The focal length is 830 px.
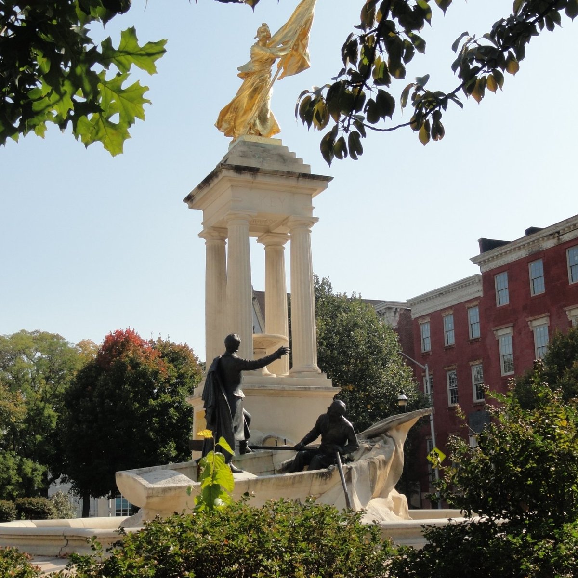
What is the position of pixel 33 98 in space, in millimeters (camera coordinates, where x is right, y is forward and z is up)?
(-1641, 5344, 1227)

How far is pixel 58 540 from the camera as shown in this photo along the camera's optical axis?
33.6 ft

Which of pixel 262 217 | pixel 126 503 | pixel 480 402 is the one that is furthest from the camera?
pixel 126 503

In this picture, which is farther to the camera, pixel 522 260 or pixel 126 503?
pixel 126 503

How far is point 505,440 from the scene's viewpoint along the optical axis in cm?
755

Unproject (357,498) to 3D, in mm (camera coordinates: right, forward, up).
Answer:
(1119, 13562, -3412)

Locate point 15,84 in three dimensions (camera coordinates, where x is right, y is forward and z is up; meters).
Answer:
(-1.65, 5.01, 1.23)

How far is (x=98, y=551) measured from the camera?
622 centimetres

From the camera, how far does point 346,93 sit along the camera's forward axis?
6641 mm

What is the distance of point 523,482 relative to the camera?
7285 millimetres

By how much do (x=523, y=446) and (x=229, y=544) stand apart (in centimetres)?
290

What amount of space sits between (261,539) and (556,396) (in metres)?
3.48

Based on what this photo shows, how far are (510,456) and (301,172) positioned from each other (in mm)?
13242

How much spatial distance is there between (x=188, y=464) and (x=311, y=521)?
8093 mm

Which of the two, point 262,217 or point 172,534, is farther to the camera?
point 262,217

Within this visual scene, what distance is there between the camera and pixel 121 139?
17.4 ft

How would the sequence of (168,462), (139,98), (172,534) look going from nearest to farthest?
(139,98) → (172,534) → (168,462)

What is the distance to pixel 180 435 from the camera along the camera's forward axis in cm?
4034

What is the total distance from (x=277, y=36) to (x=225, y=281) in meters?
6.37

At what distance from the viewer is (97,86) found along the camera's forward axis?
5.02 m

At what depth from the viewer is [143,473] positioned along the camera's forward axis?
13.0 metres

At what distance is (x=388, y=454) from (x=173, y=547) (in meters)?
8.86
